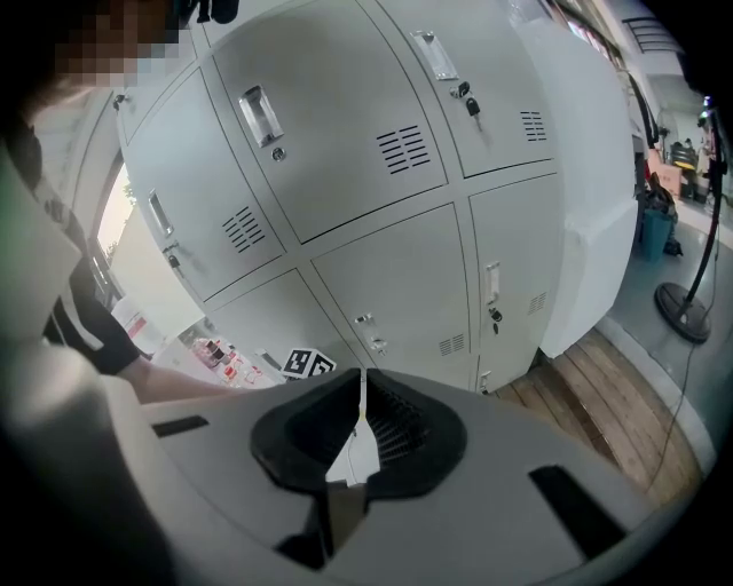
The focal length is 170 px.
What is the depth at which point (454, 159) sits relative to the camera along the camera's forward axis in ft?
0.732

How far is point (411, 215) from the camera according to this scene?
0.873 feet

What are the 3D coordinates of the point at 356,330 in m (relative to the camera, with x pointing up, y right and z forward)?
(-0.094, -0.023, 0.373)

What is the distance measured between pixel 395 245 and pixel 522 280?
344 mm

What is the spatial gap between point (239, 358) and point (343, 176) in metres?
1.286

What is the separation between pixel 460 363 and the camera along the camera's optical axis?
47.1 centimetres

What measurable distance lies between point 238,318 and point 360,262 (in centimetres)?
30.6

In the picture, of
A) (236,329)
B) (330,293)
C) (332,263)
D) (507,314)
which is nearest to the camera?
(332,263)

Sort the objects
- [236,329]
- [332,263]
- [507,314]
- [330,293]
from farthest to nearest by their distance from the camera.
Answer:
[507,314]
[236,329]
[330,293]
[332,263]

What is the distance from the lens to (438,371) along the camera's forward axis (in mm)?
479

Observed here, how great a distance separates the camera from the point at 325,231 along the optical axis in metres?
0.270

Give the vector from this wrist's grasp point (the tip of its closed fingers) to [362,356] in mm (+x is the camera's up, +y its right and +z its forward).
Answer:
(-120, -5, 309)

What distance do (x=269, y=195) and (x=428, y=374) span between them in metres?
0.591

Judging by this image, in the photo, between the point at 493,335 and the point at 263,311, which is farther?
the point at 493,335

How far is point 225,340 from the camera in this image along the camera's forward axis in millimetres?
1137

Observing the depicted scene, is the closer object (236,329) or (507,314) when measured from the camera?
(236,329)

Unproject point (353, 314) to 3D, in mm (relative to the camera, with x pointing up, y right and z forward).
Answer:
(-55, -29, 351)

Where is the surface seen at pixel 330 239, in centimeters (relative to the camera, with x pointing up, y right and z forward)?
(7.8, -6.1, 27.7)

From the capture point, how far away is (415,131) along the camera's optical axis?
20.2 cm

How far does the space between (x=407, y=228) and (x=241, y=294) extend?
0.348 m

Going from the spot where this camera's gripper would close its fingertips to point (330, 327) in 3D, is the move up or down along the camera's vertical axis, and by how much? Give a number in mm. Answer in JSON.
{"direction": "down", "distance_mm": 35}

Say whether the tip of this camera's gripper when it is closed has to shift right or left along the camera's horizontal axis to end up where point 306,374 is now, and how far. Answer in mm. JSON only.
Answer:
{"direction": "left", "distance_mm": 103}

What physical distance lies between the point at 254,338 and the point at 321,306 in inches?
8.02

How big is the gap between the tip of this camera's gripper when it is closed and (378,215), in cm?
23.0

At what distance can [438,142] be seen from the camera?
0.211m

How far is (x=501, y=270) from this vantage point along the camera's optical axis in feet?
1.068

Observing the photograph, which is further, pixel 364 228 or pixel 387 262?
pixel 387 262
